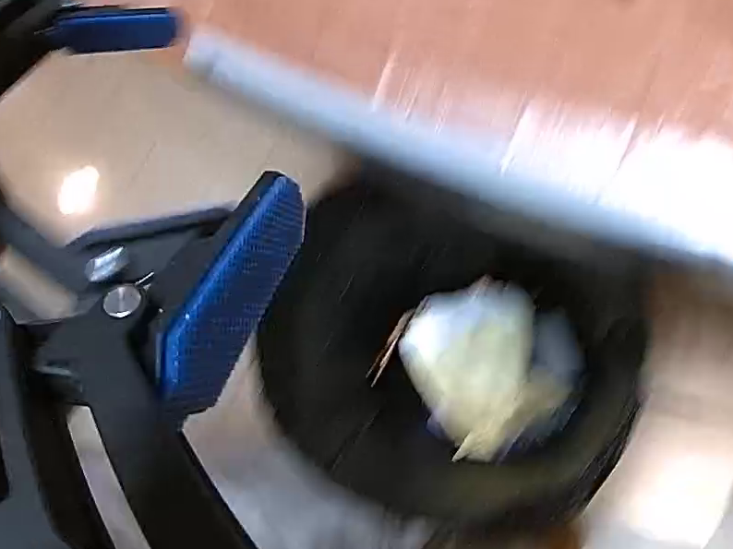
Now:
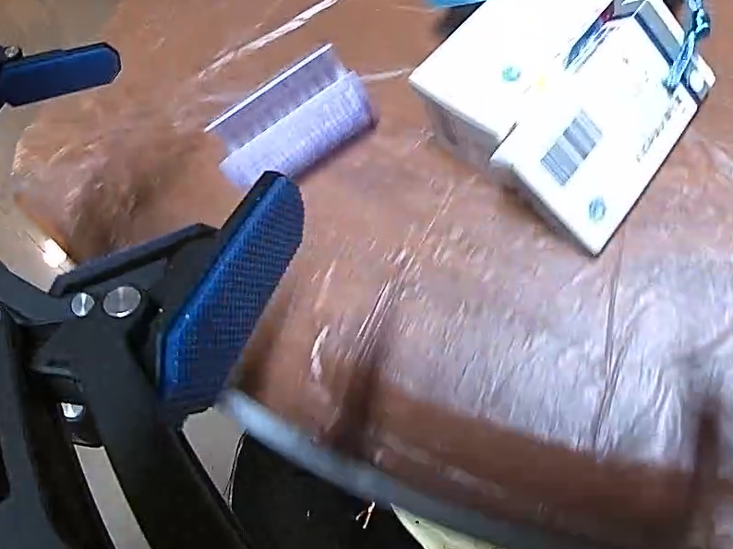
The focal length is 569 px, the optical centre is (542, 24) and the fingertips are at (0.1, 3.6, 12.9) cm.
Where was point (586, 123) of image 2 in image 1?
out of view
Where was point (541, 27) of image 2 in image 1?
out of view
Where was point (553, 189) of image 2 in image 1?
out of view
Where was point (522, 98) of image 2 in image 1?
out of view
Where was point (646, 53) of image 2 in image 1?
out of view
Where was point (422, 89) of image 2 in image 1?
out of view
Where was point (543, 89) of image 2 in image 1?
out of view
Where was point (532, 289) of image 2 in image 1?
[579, 26]
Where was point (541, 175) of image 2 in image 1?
out of view
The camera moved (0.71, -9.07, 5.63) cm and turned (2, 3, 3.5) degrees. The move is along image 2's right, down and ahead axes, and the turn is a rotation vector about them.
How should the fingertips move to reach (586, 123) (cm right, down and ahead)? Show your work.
Match in image 1: out of view, so can't triangulate
Depth ≈ 20.0 cm
Right of the camera = (x − centre x) × depth / focal length = (586 − 542) × 20.0 / 569 = 1.5 cm
Down from the camera = (y − centre y) × depth / focal length = (123 − 24) × 20.0 / 569 = 3.5 cm
Offset = (right, down, depth) − fingertips = (1.5, 3.5, 20.0) − (0.1, 3.6, 12.9) = (1.4, -0.1, 7.1) cm
Would closing now pinch that exact spot? no
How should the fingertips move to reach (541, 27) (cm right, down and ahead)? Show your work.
Match in image 1: out of view, so can't triangulate
Depth ≈ 22.5 cm
Right of the camera = (x − centre x) × depth / focal length = (541 − 542) × 22.5 / 569 = 0.0 cm
Down from the camera = (y − centre y) × depth / focal length = (27 − 24) × 22.5 / 569 = 0.1 cm
Offset = (right, down, depth) − fingertips = (0.0, 0.1, 22.5) − (0.1, 3.6, 12.9) = (-0.1, -3.5, 9.6) cm
Would closing now pinch that exact spot? no
